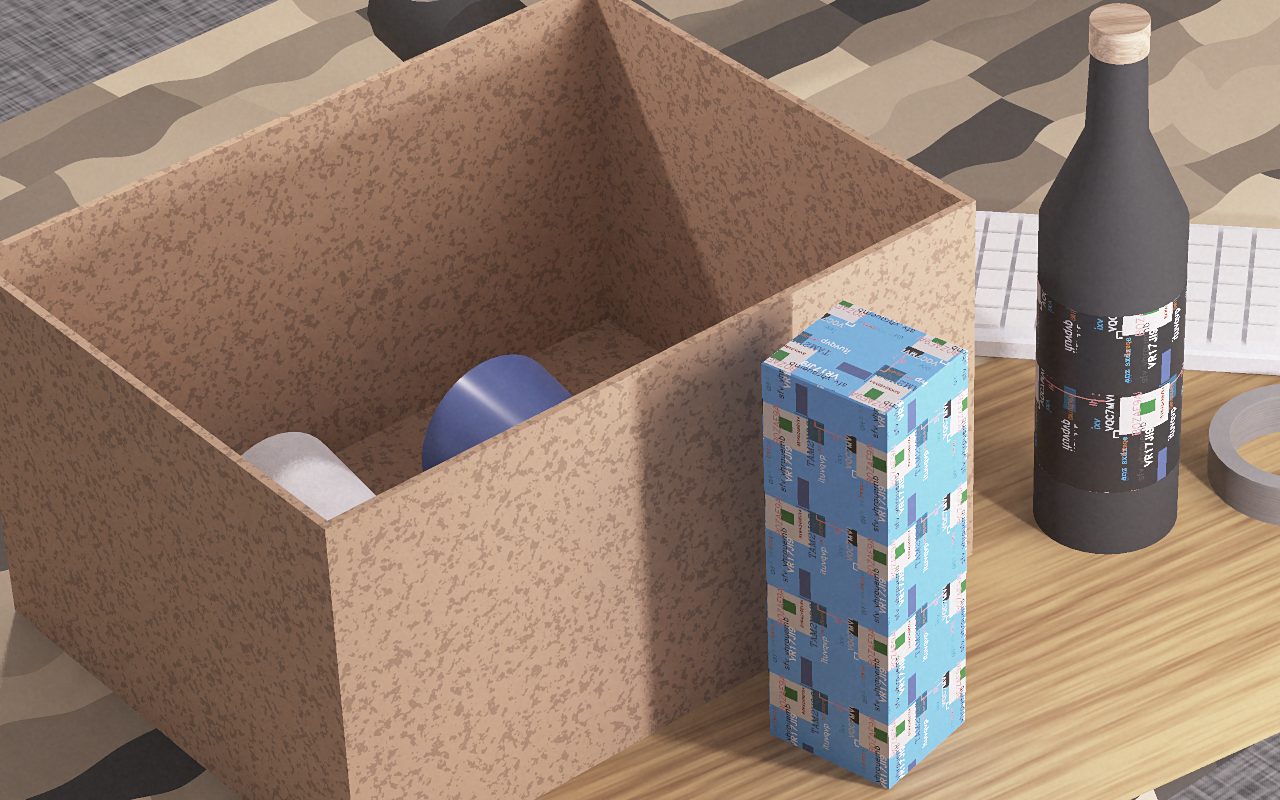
The direct distance between the bottle at (x=1111, y=314) and the box at (x=866, y=541) works out to 0.7 ft.
The surface at (x=1045, y=349) and the surface at (x=845, y=203) sit about 0.4 ft from each other.
The distance from the surface at (x=801, y=88) to the surface at (x=852, y=671) is 2.1 ft.
The distance from the camera to the box at (x=866, y=541) is 6.9 ft.
The estimated distance from the surface at (x=48, y=346) to the surface at (x=482, y=603) is 0.8 ft.
The distance between the camera and the surface at (x=801, y=88) comes out to 9.0 ft.
The estimated depth of the bottle at (x=1111, y=314) from the camera is 7.4 ft.
Of the pair the surface at (x=482, y=603) and the surface at (x=597, y=145), the one farther out is the surface at (x=597, y=145).
